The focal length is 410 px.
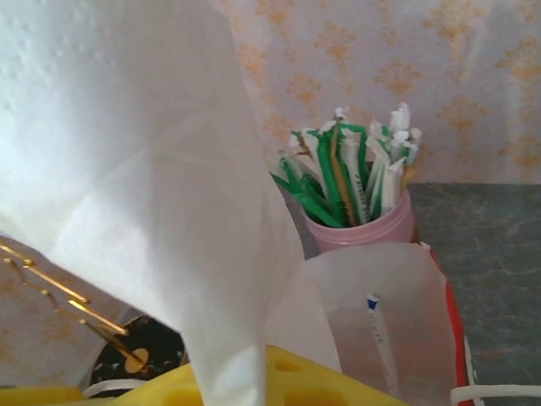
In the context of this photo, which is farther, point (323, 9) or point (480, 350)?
point (323, 9)

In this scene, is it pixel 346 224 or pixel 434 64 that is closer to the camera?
pixel 346 224

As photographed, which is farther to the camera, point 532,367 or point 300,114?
point 300,114

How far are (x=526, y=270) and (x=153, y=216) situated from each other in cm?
49.9

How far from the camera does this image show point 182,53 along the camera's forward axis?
6.8 centimetres

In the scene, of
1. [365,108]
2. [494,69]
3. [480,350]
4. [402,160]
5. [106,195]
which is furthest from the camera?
[365,108]

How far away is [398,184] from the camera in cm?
36.4

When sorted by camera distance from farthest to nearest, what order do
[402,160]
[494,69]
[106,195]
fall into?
[494,69], [402,160], [106,195]

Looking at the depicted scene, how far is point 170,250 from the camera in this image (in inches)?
2.34

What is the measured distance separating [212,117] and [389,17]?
49.4 cm

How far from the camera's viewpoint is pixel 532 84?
476 mm

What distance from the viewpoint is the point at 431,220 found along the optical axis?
0.56m

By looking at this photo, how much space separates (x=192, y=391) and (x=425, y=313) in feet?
0.60

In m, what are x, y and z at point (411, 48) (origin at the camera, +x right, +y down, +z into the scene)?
(0.171, -0.188, 0.509)

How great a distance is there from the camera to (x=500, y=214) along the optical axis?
1.713 feet

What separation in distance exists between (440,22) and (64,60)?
1.661 feet

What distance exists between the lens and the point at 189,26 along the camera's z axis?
0.07 meters

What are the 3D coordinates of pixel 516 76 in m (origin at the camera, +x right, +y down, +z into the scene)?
(0.279, -0.144, 0.477)

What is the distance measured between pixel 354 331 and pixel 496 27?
39.1 cm

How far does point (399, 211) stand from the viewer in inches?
15.14

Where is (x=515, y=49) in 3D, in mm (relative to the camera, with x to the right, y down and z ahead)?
(267, -167, 459)

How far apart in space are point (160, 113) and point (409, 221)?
0.38 m

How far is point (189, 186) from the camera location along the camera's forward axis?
0.209 ft
